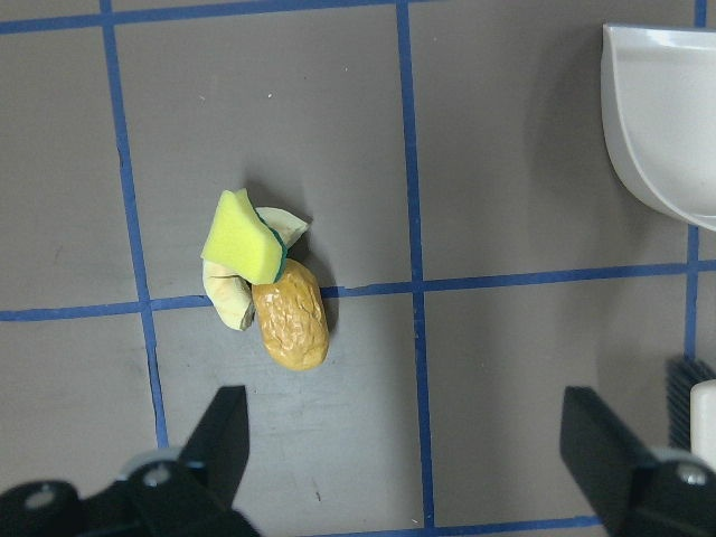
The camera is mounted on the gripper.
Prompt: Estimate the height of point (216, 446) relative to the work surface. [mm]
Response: It's 341 mm up.

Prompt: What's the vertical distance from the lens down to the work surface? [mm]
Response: It's 445 mm up.

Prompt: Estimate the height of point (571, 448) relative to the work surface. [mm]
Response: It's 320 mm up.

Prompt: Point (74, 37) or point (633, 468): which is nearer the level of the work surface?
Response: Point (74, 37) is lower.

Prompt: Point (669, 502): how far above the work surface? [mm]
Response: It's 356 mm up.

